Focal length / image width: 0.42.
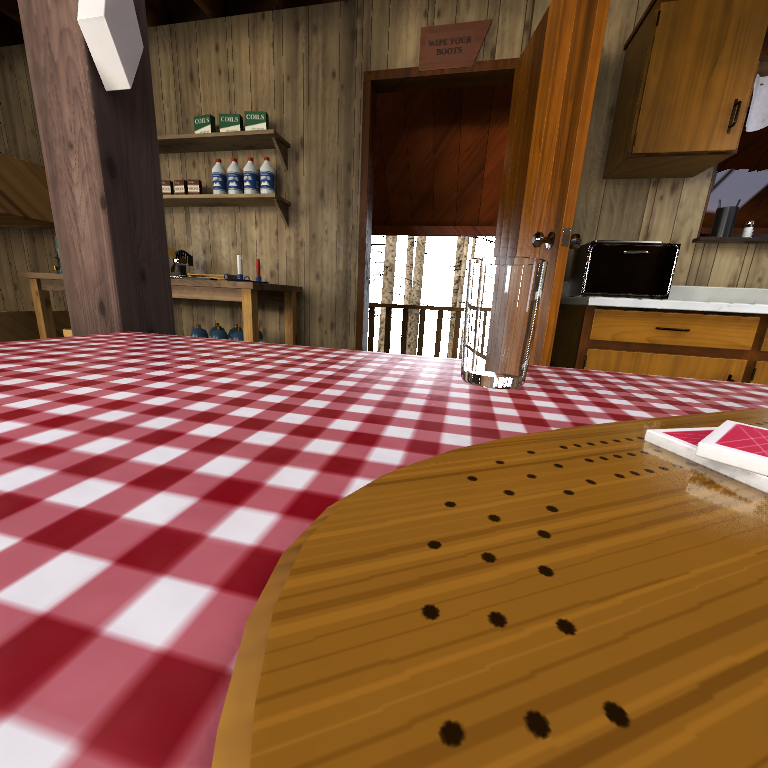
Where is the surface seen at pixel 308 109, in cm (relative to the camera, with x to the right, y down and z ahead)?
(-45.4, -165.2, 209.0)

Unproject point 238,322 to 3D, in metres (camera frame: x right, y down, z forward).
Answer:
(-1.053, -0.445, 2.513)

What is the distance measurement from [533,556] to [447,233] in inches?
135.05

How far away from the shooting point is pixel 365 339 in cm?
239.6

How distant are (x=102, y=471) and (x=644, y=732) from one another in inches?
8.48

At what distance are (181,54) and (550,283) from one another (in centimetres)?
269.9

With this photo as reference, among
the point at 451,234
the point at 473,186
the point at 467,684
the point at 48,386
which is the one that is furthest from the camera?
the point at 451,234

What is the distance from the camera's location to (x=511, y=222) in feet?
5.62

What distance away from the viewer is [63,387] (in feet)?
1.00

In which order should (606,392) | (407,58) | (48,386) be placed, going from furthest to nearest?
(407,58)
(606,392)
(48,386)

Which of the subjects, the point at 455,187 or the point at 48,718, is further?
the point at 455,187

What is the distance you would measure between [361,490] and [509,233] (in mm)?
1898

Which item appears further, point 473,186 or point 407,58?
point 473,186

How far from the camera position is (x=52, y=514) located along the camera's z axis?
0.451 feet

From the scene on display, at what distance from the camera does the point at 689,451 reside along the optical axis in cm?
17.5

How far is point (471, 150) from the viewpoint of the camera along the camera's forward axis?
8.615ft

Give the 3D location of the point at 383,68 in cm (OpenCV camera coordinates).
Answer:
(-0.3, -177.6, 195.4)

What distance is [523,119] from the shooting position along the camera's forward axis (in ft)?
5.31

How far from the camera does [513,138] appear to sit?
174.0 cm

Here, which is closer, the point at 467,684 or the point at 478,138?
the point at 467,684

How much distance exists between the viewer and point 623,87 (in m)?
1.68

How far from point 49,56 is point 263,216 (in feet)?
5.62

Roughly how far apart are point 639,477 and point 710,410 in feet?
0.89
